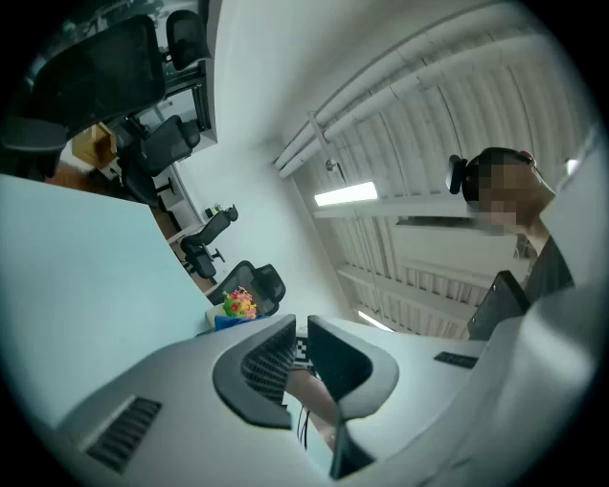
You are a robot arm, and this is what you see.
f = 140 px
1. Which is the more faraway one, the point at (293, 284) or the point at (259, 182)? Tell me briefly.
The point at (293, 284) is more distant.
2. What's the range from the camera to the point at (194, 332)? Report lengths in metres. Tell me briefly.
It's roughly 0.37 m from the lens.
3. Which has the larger distance to the camera, the point at (224, 314) or the point at (227, 221)? Tell me briefly.
The point at (227, 221), by depth.
4. The point at (275, 164) is how far from the camera? Report lengths in metres. Tell me briefly.
It's 3.30 m away.
5. At what distance from the camera does the point at (275, 217) appear? Report lengths in metres. Tell me briefly.
Roughly 3.43 m from the viewpoint.
